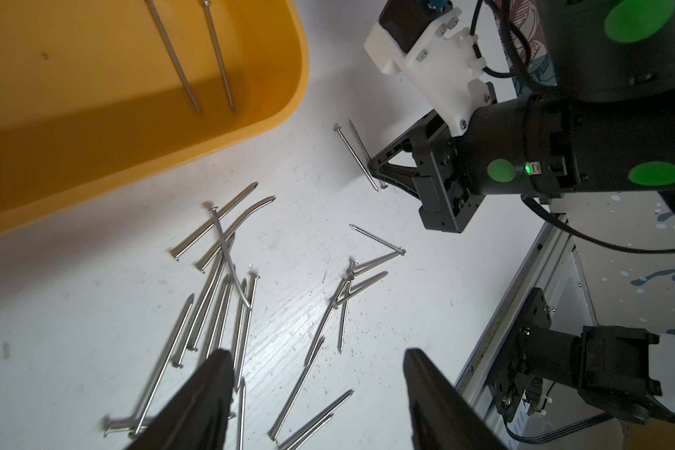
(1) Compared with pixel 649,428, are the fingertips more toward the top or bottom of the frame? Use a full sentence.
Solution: The fingertips are nearer the top of the frame than pixel 649,428.
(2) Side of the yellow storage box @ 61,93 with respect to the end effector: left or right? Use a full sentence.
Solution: Compared with the jaws, the yellow storage box @ 61,93 is off to the left.
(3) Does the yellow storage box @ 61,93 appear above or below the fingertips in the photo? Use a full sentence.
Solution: In the photo, the yellow storage box @ 61,93 is above the fingertips.
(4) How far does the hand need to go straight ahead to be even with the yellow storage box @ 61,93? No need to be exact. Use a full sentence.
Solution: Projected onto the approach axis, the distance from the fingertips to the yellow storage box @ 61,93 comes to 10 cm.
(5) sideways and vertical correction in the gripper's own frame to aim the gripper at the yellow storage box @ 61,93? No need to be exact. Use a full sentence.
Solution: The sideways and vertical offset from the gripper's axis to the yellow storage box @ 61,93 is 14 cm to the left and 7 cm up.
